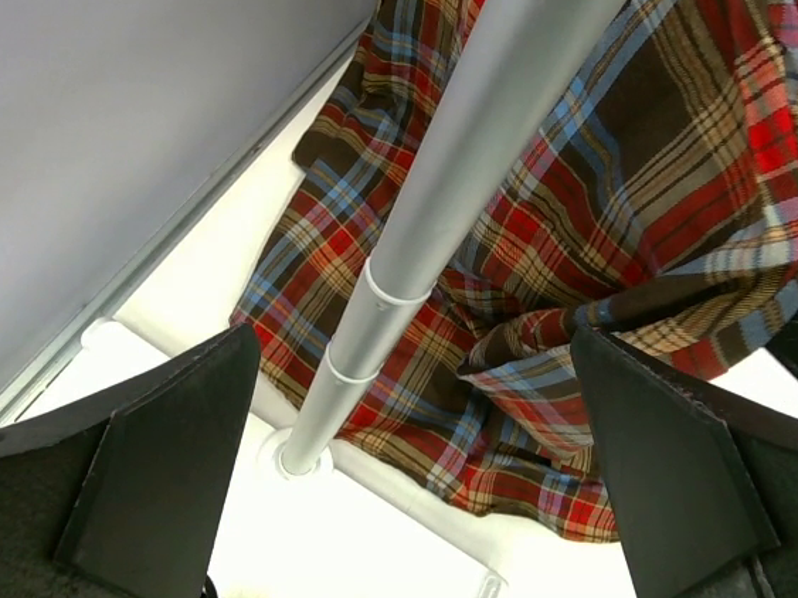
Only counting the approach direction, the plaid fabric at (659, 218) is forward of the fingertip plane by 7.4 centimeters.
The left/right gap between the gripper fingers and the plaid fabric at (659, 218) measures 9.4 centimeters right.
